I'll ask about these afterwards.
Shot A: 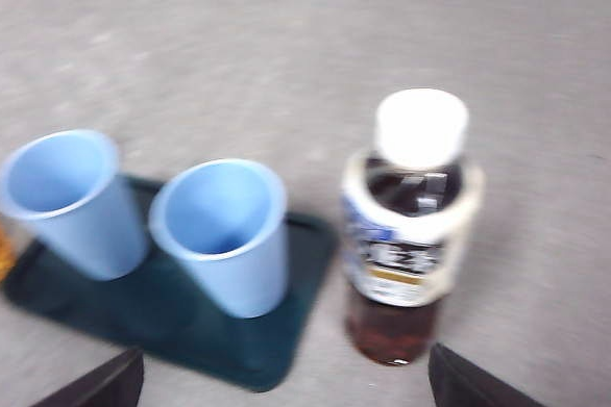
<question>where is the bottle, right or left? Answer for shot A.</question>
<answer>right</answer>
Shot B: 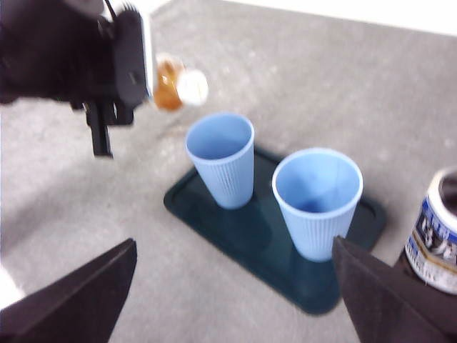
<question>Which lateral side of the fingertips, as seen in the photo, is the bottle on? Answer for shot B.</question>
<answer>right</answer>
